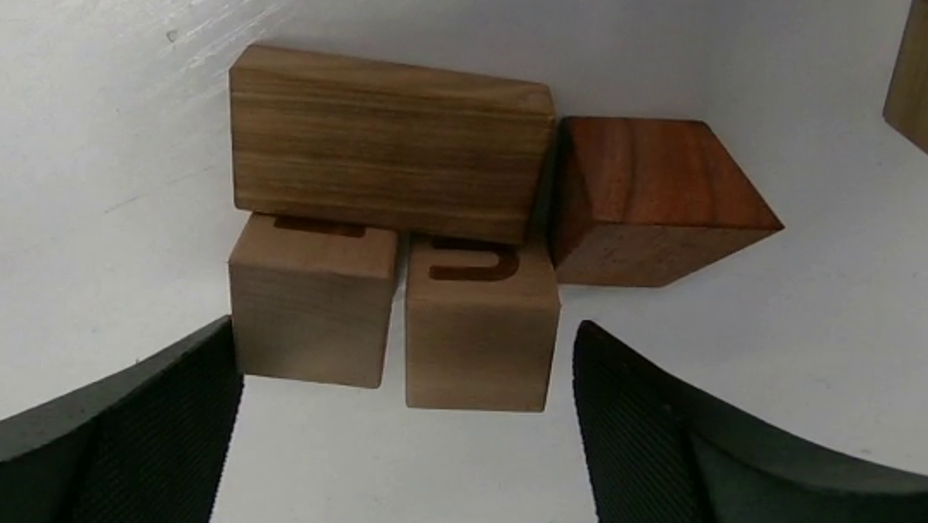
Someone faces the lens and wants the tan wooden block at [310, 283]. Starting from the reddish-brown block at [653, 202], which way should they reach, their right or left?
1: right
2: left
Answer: 1
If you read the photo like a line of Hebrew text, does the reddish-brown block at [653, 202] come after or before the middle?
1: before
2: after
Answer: 1
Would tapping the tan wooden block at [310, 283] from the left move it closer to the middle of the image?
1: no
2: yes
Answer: 2
